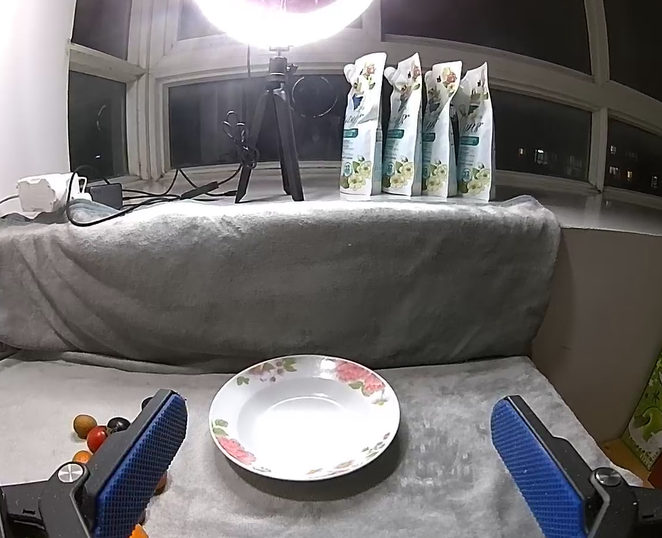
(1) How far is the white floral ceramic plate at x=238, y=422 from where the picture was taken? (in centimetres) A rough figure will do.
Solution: 33 centimetres
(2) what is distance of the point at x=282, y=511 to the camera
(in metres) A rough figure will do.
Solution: 0.25 metres
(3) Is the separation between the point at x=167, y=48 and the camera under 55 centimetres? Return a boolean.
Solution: false
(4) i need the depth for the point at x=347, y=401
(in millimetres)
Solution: 367 millimetres
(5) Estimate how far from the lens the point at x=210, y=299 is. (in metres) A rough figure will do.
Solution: 0.39 metres
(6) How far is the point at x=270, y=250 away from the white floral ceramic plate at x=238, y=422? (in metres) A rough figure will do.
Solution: 0.18 metres
